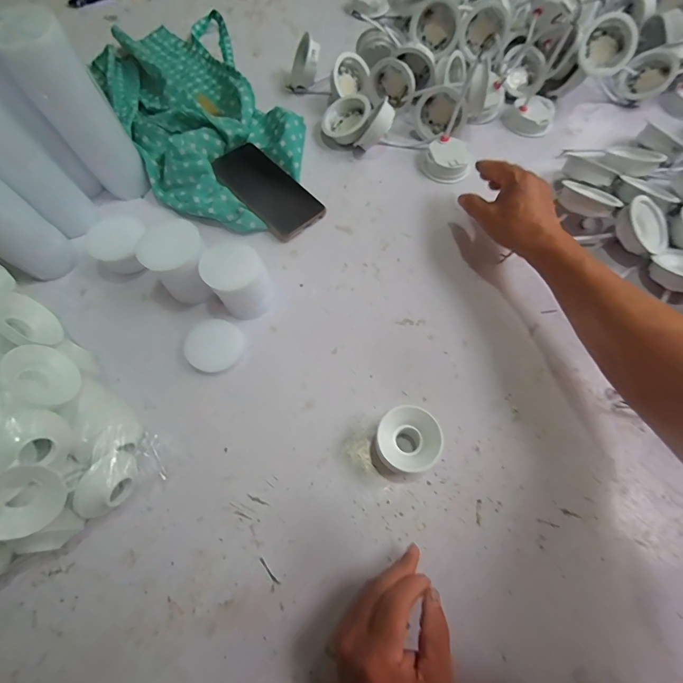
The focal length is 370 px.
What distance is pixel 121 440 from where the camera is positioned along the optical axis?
1.095ft

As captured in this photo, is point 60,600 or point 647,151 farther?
point 647,151

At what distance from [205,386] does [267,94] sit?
1.571ft

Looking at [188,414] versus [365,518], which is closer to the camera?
[365,518]

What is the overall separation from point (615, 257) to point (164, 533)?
1.944ft

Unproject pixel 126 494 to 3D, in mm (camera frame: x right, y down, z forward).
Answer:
(-190, 135, 329)

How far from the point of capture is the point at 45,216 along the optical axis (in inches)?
16.86

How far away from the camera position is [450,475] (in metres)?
0.362

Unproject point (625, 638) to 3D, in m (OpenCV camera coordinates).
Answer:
(0.237, 0.248, 0.310)

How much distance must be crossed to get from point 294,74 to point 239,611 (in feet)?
2.335

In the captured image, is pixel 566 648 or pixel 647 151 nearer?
pixel 566 648

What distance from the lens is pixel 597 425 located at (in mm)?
383

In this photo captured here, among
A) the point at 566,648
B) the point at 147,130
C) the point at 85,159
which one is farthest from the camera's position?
the point at 147,130

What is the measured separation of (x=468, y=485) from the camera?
35.9 centimetres

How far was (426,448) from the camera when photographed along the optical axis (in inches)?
13.09

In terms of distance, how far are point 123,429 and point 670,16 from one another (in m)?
0.909

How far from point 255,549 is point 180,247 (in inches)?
11.83

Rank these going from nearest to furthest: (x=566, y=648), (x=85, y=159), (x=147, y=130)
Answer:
(x=566, y=648), (x=85, y=159), (x=147, y=130)

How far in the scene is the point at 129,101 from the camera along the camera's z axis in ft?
1.803

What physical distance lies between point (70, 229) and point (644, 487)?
69.6cm

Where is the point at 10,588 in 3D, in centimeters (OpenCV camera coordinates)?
(-28.2, 21.0, 31.7)

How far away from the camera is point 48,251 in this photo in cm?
43.0

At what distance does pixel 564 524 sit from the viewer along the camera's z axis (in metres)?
0.344
